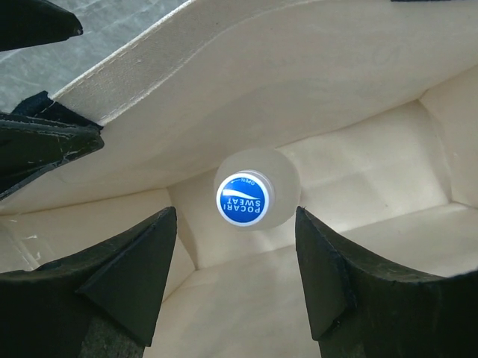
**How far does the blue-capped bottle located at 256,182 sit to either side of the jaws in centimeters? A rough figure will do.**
1 cm right or so.

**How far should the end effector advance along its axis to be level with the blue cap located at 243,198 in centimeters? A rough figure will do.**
1 cm forward.

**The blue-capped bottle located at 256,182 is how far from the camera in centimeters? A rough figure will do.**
I'd estimate 16 cm.

